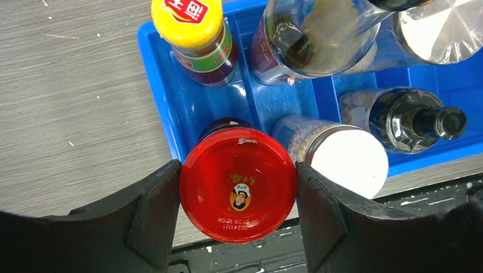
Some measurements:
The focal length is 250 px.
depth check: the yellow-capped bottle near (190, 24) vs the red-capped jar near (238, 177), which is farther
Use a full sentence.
Comparing the yellow-capped bottle near (190, 24) with the red-capped jar near (238, 177), the object at greater depth is the red-capped jar.
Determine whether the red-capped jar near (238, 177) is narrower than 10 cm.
Yes.
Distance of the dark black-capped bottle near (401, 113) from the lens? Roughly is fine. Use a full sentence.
The camera sees the dark black-capped bottle near (401, 113) at a depth of 21 cm.
